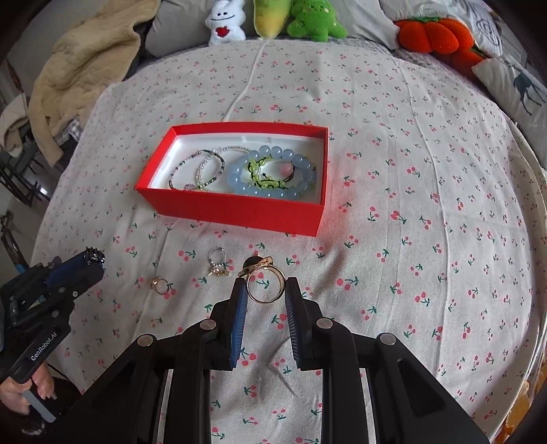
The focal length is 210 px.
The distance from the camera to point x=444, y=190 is 18.9 cm.
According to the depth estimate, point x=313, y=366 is 6.8 cm from the camera.
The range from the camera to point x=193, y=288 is 18.8 cm.
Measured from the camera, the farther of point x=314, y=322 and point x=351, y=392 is point x=314, y=322.
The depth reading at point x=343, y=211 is 20.0 cm.
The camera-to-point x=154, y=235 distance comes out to 21.6 cm.
